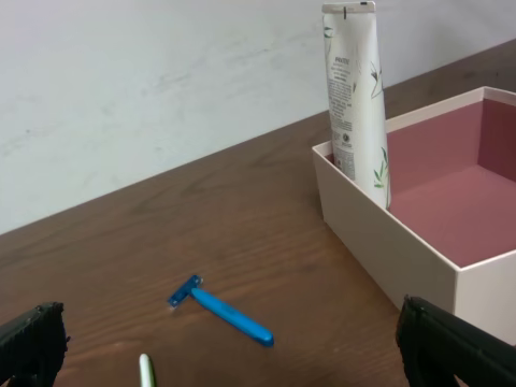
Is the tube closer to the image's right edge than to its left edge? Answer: Yes.
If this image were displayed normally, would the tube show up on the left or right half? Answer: Right.
